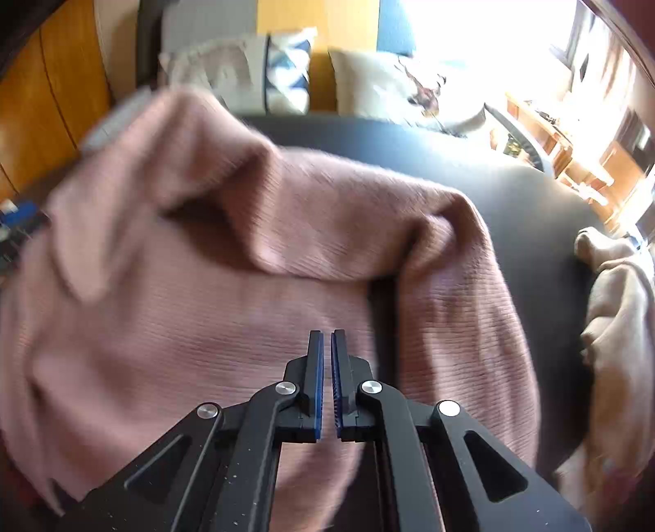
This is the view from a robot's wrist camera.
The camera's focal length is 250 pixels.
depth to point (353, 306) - 0.147 metres
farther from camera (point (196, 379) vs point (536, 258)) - point (536, 258)
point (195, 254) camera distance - 0.155 metres
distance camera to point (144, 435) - 0.095 metres
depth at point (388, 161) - 0.264 metres
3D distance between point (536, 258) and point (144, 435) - 0.381 metres
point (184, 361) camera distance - 0.121 metres
